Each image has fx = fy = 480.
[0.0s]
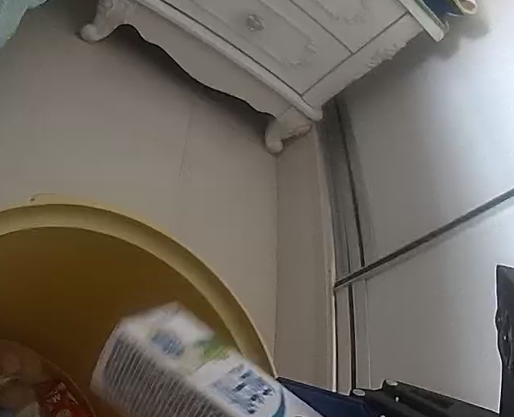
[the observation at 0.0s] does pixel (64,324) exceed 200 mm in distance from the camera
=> yes
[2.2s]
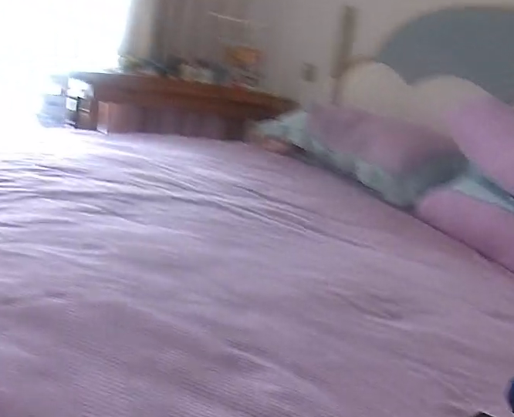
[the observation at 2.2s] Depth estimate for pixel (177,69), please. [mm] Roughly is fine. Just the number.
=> 2588
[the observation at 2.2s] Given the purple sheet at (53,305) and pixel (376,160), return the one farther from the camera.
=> pixel (376,160)
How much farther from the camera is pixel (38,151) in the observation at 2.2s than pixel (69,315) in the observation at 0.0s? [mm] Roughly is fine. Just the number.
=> 647
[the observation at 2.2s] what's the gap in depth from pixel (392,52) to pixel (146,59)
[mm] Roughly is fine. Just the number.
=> 633
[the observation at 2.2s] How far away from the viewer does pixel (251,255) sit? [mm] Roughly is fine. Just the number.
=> 630
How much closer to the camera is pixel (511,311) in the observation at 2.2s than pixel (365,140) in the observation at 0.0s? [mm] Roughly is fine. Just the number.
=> 190
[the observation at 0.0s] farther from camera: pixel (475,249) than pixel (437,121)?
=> no
